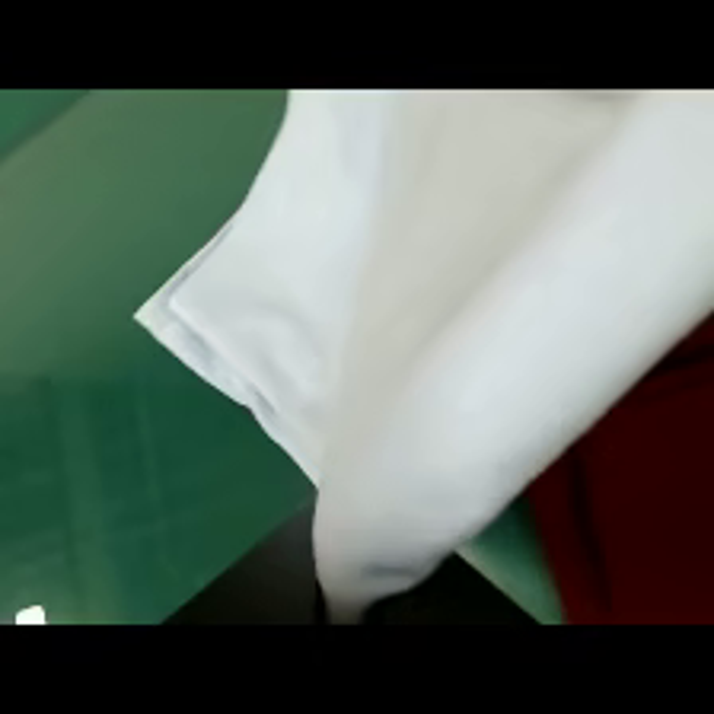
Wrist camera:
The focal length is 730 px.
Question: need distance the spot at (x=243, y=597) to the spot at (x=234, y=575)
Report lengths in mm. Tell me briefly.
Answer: Just about 9 mm.

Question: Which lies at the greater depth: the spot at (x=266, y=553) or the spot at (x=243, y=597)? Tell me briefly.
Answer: That would be the spot at (x=266, y=553).

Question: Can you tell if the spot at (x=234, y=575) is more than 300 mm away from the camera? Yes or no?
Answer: no

